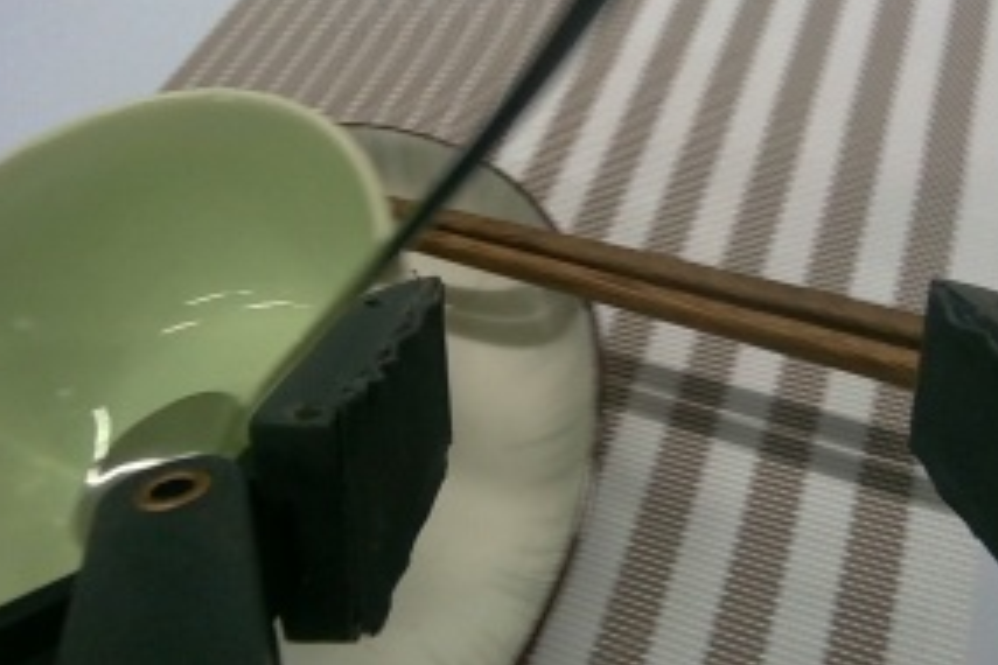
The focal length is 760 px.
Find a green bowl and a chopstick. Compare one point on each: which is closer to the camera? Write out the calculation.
Green bowl: pixel (124, 278), depth ≈ 18.3 cm
Chopstick: pixel (849, 334), depth ≈ 14.5 cm
Compare the depths: 14.5 < 18.3
Closer to the camera: chopstick
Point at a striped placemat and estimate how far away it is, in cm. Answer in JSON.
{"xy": [772, 131], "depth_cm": 22.9}
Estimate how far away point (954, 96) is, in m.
0.225
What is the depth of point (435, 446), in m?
0.090
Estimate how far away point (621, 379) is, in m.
0.193
